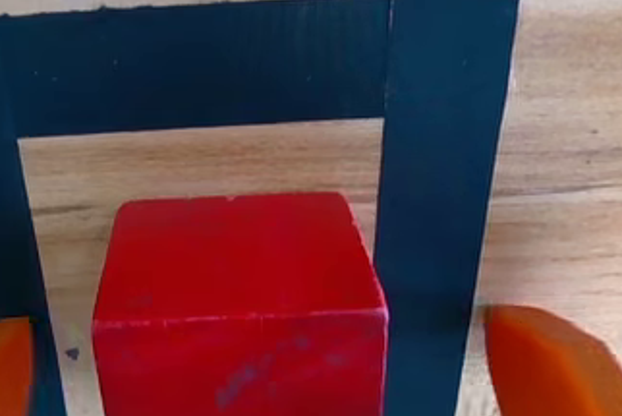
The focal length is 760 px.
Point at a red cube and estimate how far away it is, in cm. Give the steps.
Pixel: (242, 306)
Endpoints: (96, 368), (386, 355)
Apparent size = sqrt((386 - 96)^2 + (368 - 355)^2) = 290 px
Real size ≈ 3.9 cm
Distance = focal length * real size / apparent size = 760 * 3.9 / 290 = 10.2 cm
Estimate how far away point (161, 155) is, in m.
0.131
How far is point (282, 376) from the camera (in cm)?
10.2
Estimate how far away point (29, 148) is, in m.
0.130
